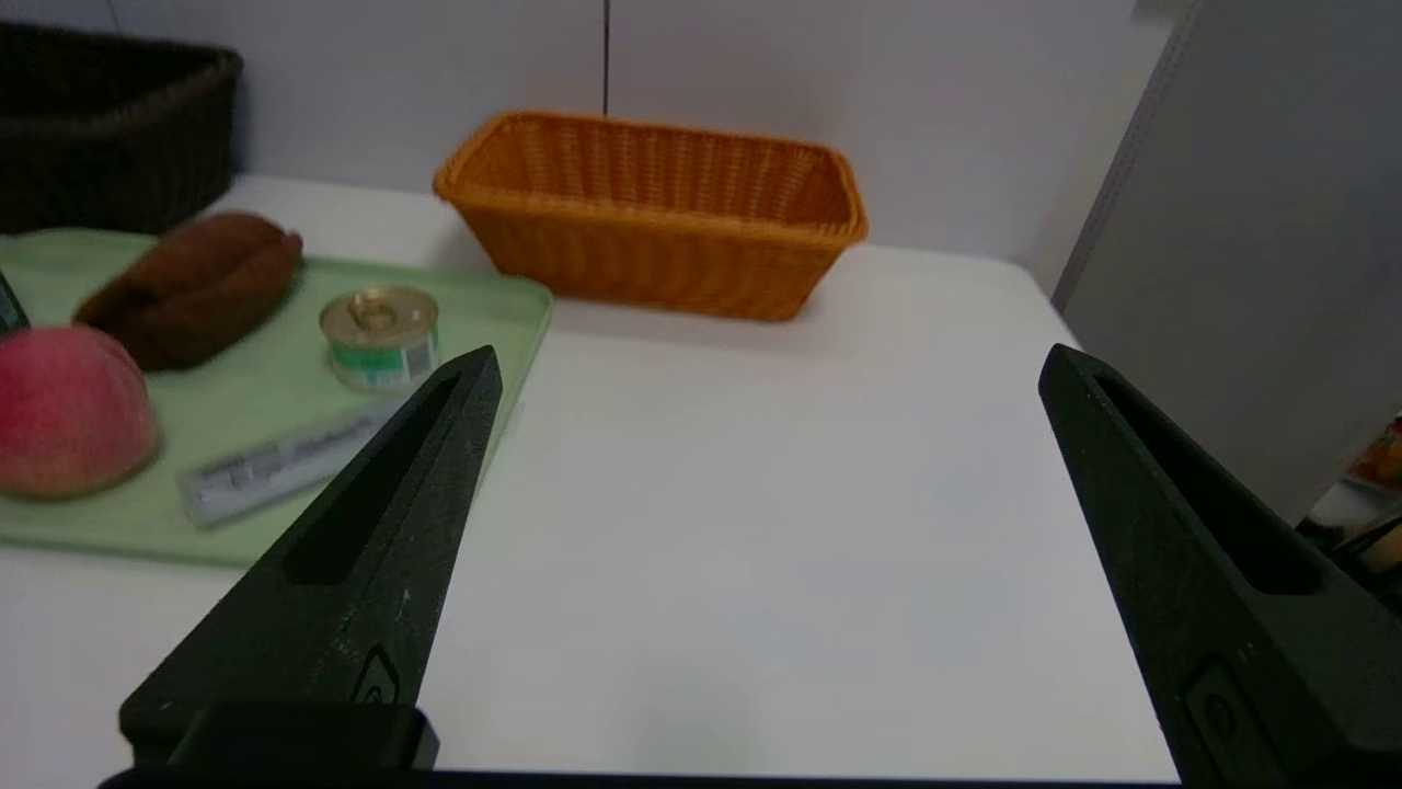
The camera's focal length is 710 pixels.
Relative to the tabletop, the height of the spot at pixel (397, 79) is 9 centimetres.
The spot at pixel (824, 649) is 0 centimetres above the tabletop.
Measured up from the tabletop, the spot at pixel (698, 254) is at 6 centimetres.
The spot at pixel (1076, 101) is 14 centimetres above the tabletop.
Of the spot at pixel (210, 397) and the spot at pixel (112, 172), the spot at pixel (112, 172) is higher.
